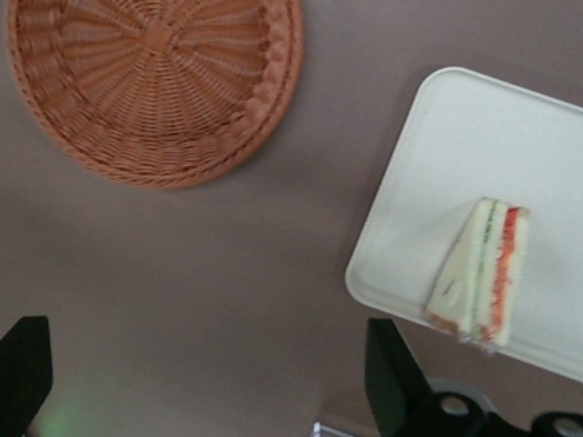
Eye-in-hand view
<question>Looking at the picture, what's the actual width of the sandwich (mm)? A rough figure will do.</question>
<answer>75</answer>
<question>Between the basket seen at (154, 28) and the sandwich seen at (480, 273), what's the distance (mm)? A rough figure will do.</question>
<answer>394</answer>
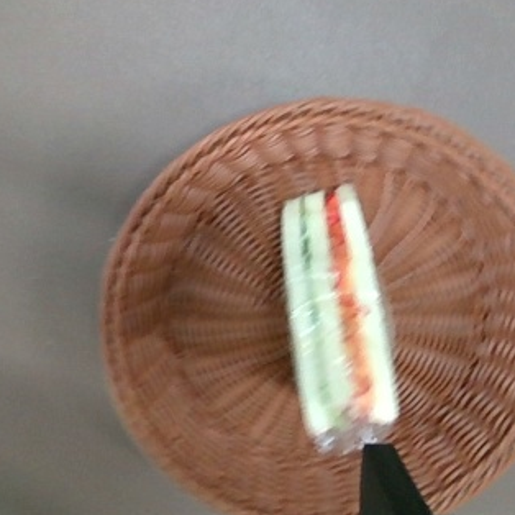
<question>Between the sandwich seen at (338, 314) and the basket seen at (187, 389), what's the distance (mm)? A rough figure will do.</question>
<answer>148</answer>
